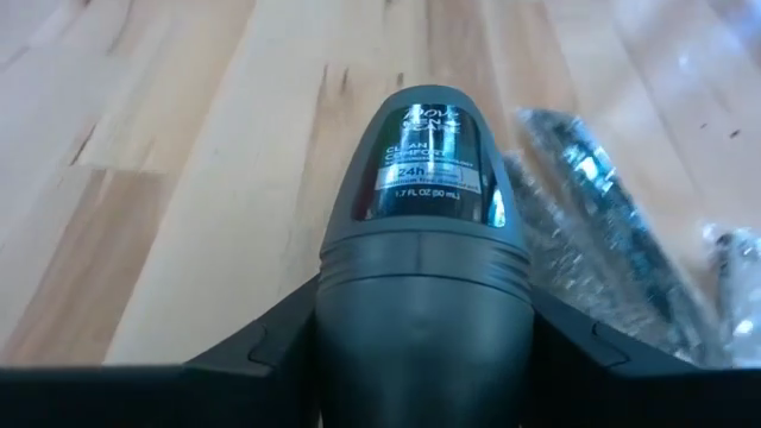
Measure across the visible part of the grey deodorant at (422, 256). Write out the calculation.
True size ≈ 4.2 cm
Opposite edges: (320, 256), (527, 256)
Apparent size = 527 − 320 = 207 px
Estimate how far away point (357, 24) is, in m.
0.209
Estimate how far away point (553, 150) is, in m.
0.172
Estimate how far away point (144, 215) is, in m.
0.131
